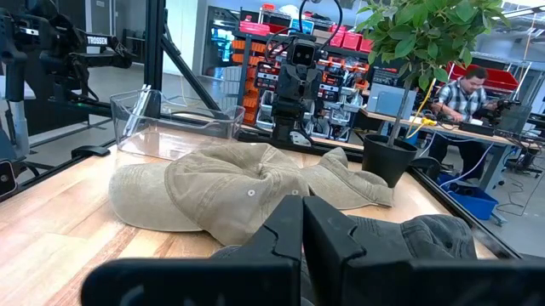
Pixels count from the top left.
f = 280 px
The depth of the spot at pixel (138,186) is 379 millimetres.
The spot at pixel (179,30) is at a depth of 4832 millimetres.
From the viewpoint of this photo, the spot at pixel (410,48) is 493 millimetres away.
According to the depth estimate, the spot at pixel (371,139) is 670 millimetres from the camera.
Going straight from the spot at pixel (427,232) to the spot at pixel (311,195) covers 186 millimetres.
